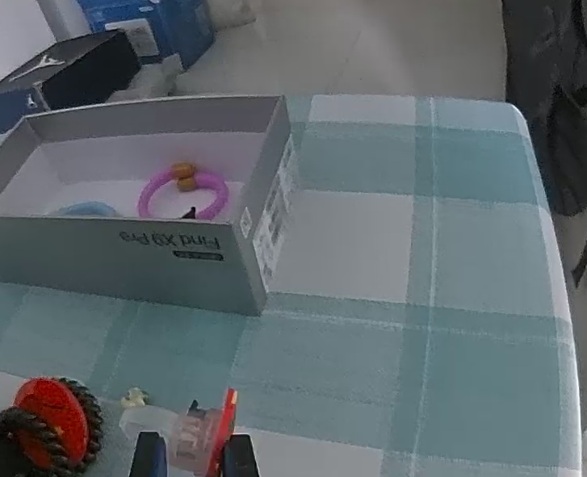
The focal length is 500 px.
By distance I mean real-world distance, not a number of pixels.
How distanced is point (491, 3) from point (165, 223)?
1.813 metres

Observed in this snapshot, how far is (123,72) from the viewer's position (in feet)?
3.691

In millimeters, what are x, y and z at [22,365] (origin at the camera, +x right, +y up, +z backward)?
(-144, -65, -231)

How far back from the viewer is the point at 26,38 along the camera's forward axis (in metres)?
1.127

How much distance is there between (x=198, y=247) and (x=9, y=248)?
4.80 inches

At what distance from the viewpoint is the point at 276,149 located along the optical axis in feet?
0.793

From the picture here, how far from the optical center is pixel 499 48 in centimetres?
131.5

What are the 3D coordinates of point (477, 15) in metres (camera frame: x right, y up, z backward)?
(0.649, 0.767, -1.502)

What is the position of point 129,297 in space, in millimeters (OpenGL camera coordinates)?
(-87, -31, -253)

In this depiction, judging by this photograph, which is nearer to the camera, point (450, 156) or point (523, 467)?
point (523, 467)

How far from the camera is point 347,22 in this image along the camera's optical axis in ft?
4.984

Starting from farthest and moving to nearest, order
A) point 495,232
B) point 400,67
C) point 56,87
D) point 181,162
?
point 400,67 → point 56,87 → point 181,162 → point 495,232

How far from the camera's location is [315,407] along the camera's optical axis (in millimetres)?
200

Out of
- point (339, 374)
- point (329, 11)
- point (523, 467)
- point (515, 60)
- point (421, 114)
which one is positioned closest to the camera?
point (523, 467)

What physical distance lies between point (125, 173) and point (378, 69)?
1.093 m

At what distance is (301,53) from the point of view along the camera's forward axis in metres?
1.382

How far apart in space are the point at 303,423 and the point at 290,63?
4.206 feet

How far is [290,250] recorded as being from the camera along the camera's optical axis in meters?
0.263

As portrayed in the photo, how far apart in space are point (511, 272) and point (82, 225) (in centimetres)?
20.7

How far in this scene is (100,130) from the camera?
0.969 ft

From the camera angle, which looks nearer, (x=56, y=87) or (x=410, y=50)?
(x=56, y=87)

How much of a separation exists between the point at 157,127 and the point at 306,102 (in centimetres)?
12.2

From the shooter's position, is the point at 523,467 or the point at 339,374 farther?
the point at 339,374
